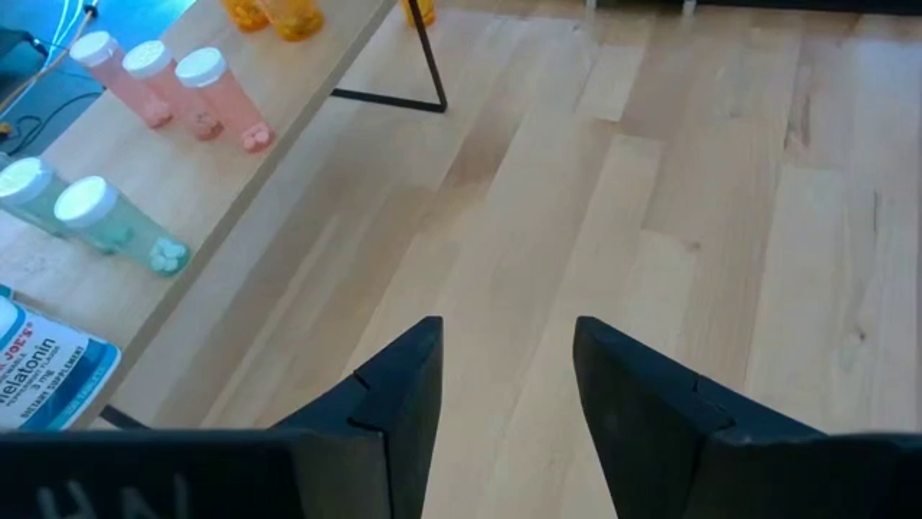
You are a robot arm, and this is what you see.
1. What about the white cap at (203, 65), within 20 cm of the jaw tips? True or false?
false
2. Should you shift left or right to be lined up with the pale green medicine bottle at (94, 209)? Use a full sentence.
In this image, the pale green medicine bottle at (94, 209) sits on the gripper's left.
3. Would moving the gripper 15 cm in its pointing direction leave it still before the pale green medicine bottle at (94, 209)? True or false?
false
